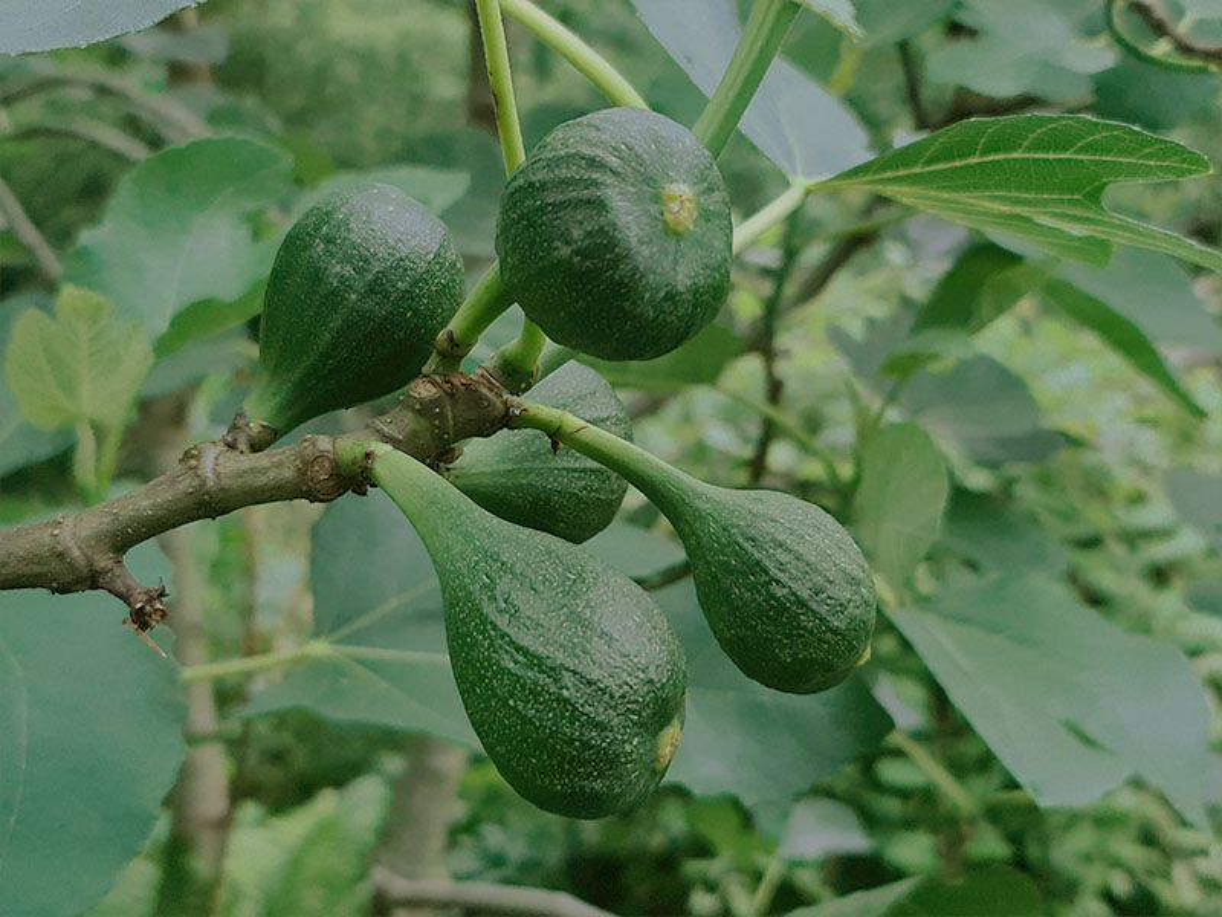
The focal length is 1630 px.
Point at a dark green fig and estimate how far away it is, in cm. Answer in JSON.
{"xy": [549, 653], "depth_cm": 25.1}
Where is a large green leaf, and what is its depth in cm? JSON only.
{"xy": [1063, 690], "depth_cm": 41.4}
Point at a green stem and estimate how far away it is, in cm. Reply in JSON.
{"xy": [611, 454], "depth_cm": 27.4}
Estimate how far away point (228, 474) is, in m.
0.269
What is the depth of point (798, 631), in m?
0.266
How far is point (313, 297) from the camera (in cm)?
28.5
